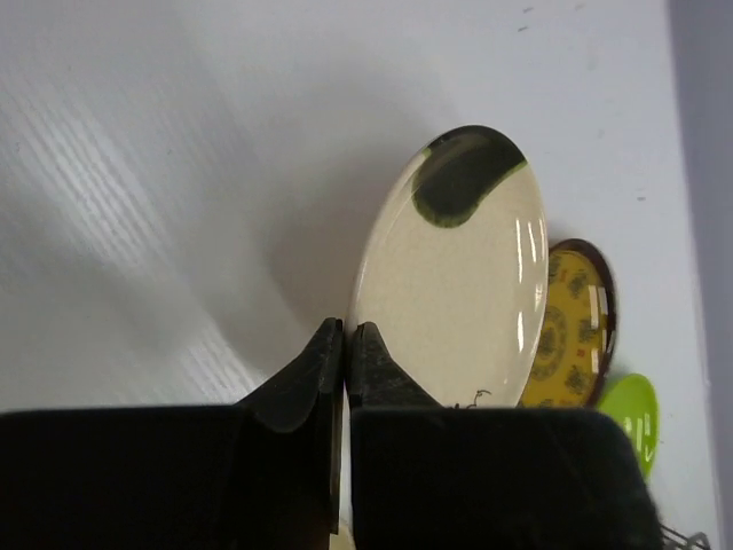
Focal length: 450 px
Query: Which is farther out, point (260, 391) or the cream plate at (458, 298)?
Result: the cream plate at (458, 298)
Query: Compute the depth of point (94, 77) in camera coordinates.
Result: approx. 14.8 cm
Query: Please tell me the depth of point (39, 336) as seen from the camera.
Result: approx. 14.6 cm
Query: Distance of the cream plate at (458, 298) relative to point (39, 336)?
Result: approx. 15.1 cm
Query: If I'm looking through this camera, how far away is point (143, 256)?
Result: approx. 16.2 cm
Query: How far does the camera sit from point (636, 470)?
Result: approx. 3.1 cm
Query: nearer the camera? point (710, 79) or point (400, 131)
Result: point (400, 131)
